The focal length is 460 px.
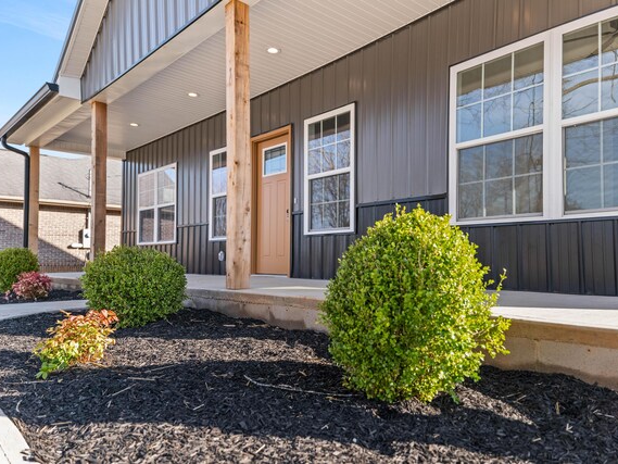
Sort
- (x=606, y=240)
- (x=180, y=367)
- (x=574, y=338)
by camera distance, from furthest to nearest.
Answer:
(x=606, y=240), (x=180, y=367), (x=574, y=338)

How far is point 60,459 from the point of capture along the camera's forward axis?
156 centimetres

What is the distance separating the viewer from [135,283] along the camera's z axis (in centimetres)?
391

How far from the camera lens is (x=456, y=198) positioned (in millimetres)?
4259

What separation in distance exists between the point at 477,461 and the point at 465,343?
1.57 feet

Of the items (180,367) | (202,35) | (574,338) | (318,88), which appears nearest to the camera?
(574,338)

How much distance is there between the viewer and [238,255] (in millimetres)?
4111

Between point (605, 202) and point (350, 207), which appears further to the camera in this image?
point (350, 207)

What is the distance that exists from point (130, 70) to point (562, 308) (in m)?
5.35

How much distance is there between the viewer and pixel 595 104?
3.40 metres

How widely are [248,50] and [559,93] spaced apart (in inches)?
105

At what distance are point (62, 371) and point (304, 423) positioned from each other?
1.62 meters

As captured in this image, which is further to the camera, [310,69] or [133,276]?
[310,69]

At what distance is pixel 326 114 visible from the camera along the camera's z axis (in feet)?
18.7

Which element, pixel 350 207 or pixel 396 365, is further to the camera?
pixel 350 207

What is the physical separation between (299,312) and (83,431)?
1.84m

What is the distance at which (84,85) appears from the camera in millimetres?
6825

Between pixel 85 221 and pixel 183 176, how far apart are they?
8.28m

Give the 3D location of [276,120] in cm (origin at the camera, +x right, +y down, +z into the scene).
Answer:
(-46, -157, 643)

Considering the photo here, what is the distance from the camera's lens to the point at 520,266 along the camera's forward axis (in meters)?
3.82

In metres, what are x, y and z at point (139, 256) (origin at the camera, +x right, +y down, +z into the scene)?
(-1.53, 0.23, 4.17)

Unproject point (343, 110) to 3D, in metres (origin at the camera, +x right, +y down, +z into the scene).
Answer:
(0.42, -1.46, 5.46)

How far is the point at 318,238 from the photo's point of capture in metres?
5.65
